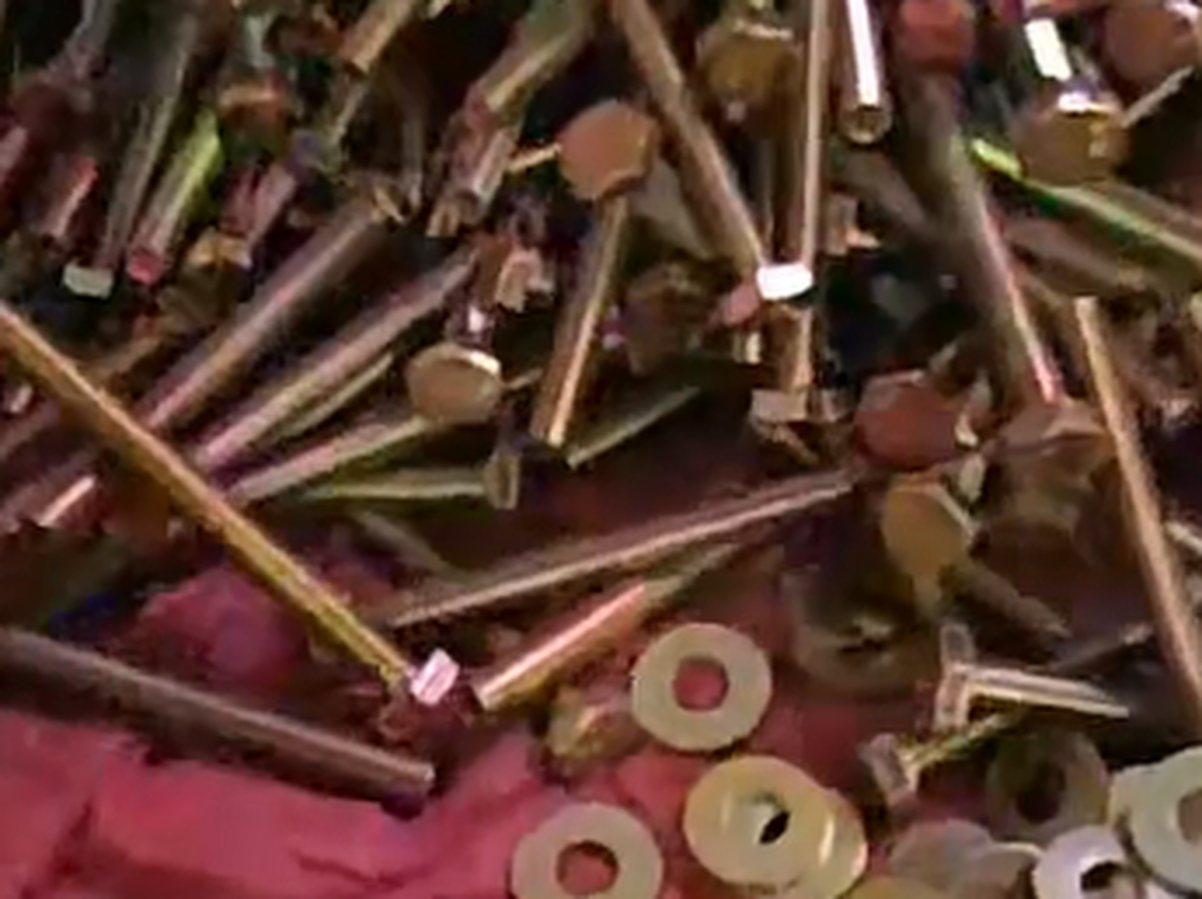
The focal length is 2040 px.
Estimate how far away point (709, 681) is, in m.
0.358
